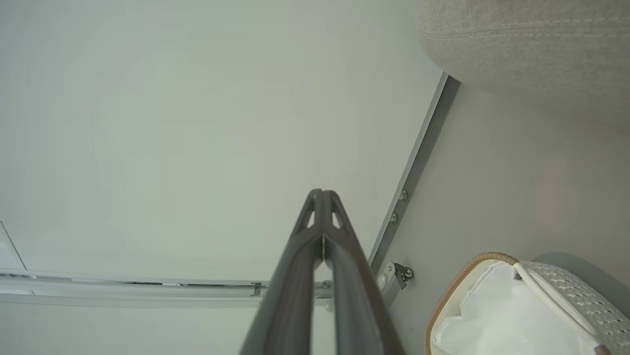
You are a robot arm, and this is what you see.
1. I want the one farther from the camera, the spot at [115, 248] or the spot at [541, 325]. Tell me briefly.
I think the spot at [115, 248].
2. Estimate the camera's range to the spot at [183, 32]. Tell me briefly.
The spot at [183, 32] sits about 0.507 m away.
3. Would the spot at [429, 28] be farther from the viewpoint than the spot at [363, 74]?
no
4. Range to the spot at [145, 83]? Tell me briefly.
0.540 m or so.
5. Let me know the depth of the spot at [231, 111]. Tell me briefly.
0.598 m.
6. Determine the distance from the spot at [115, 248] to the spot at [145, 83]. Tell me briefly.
Looks like 0.538 m.
